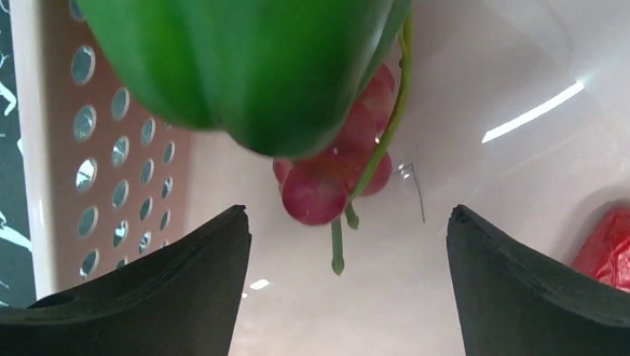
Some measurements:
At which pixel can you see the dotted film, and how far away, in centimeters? no dotted film in view
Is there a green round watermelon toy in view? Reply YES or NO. NO
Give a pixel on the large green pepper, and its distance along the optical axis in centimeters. column 251, row 0, 7 cm
